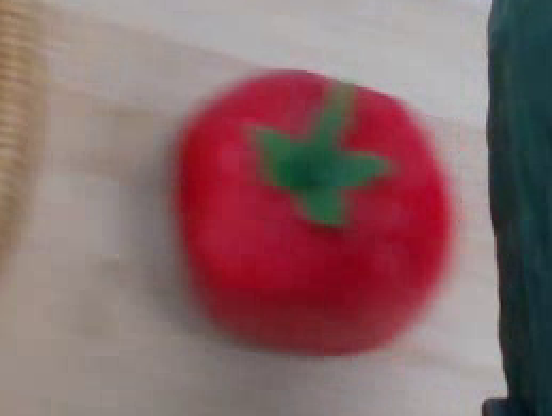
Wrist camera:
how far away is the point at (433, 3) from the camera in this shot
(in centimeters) 41.4 centimeters, roughly.
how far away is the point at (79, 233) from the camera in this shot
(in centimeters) 39.0 centimeters, roughly.
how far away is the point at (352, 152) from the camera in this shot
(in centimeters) 32.7 centimeters, roughly.
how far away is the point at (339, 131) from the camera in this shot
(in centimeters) 32.8 centimeters, roughly.
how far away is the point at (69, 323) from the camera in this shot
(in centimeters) 38.0 centimeters, roughly.
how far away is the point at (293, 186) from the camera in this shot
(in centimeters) 32.5 centimeters, roughly.
